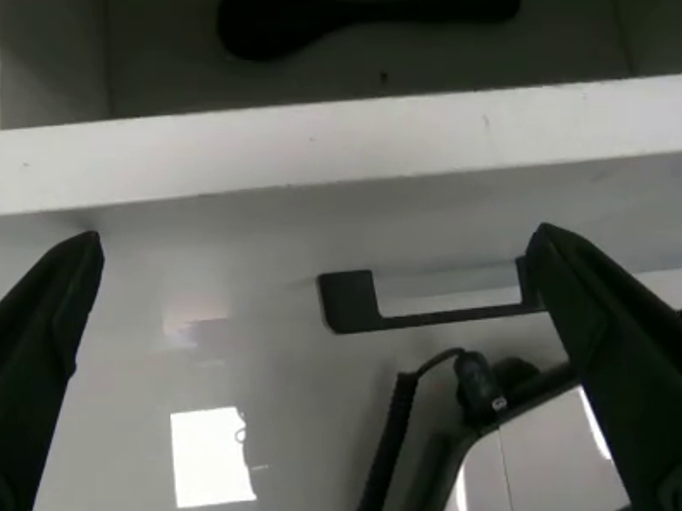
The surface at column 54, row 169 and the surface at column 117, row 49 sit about 20.4 cm from each other.
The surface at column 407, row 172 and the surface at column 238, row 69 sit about 20.4 cm from each other.
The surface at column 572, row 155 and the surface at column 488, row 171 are 1.8 cm apart.
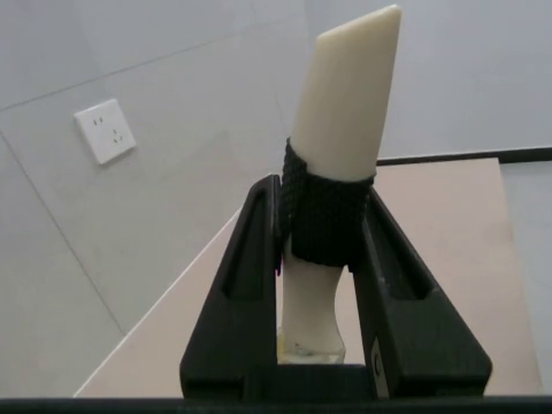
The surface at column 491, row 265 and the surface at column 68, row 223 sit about 60.3 cm from each other.
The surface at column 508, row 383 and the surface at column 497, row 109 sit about 194.9 cm from each other.
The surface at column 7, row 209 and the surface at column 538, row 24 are 221.2 cm apart.
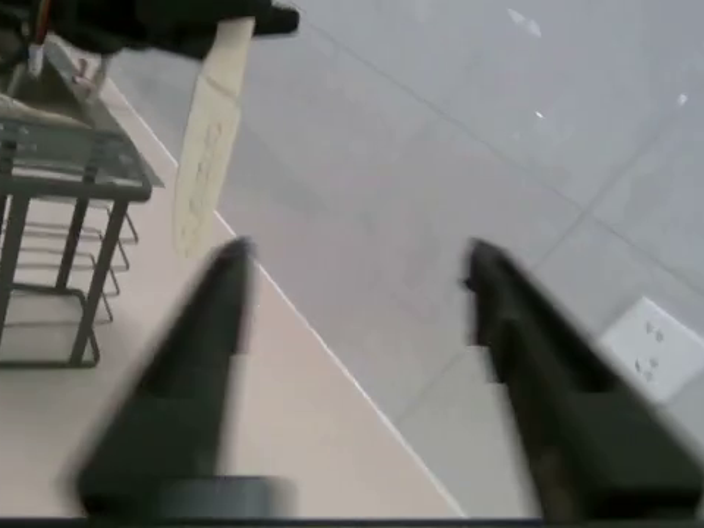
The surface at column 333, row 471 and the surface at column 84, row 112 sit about 95.9 cm from each other.
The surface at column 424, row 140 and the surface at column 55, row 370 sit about 53.3 cm from each other.
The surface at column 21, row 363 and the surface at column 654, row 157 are 65.9 cm apart.
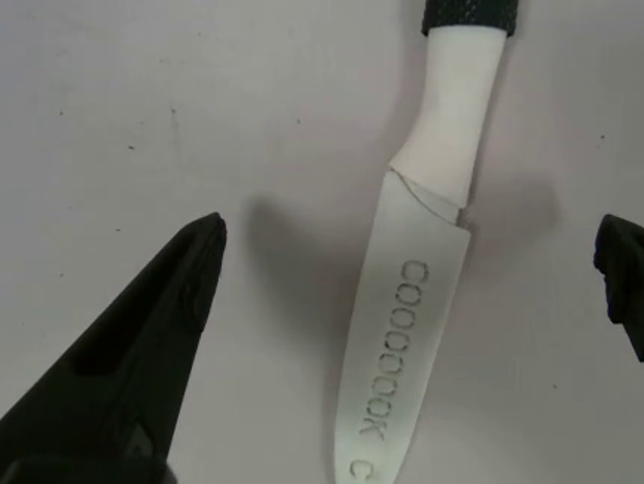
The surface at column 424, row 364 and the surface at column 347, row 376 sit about 2.3 cm from each other.
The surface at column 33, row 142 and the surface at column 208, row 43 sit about 5.9 cm from each other.
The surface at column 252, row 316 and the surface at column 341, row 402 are 3.7 cm apart.
